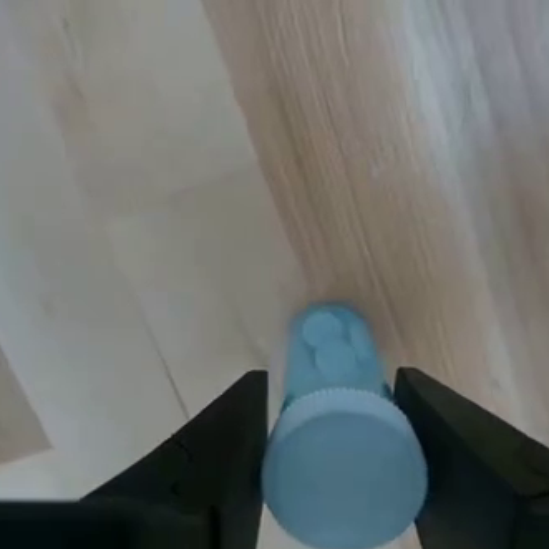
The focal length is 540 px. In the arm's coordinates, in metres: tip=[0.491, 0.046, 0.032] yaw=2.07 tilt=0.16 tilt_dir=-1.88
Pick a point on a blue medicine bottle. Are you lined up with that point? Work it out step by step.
Blue medicine bottle: at (327, 359)
Where the gripper would land: (329, 393)
Error right in the image: about -0.001 m
Error up in the image: about 0.007 m
Image right, in the arm's axes = (cos(yaw), sin(yaw)) = (cos(2.07), sin(2.07)) = (-0.479, 0.878)
Image up, in the arm's axes = (-sin(yaw), cos(yaw)) = (-0.878, -0.479)
Move = error right * image right + error up * image up = -0.001 * (-0.479, 0.878) + 0.007 * (-0.878, -0.479) = (-0.006, -0.004) m
Goal = tip + move = (0.491, 0.046) + (-0.006, -0.004) = (0.485, 0.042) m
Distance to move = sqrt((-0.006)^2 + (-0.004)^2) = 0.007 m
Lined up (within 0.02 m)? 0.007 < 0.02, so yes
